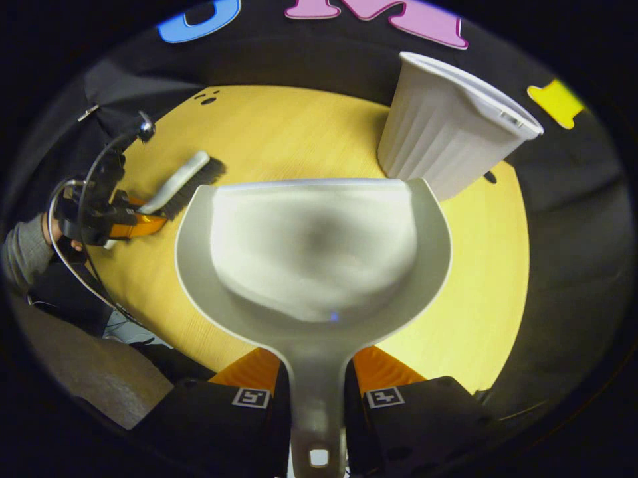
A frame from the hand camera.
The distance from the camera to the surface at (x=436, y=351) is 0.24 m.
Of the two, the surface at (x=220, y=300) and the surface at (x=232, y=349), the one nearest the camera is the surface at (x=220, y=300).
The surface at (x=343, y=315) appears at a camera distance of 0.15 m.
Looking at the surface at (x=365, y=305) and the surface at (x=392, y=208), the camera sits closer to the surface at (x=365, y=305).
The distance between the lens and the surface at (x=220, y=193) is 0.19 m.
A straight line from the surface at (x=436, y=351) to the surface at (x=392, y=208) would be 0.26 m long.
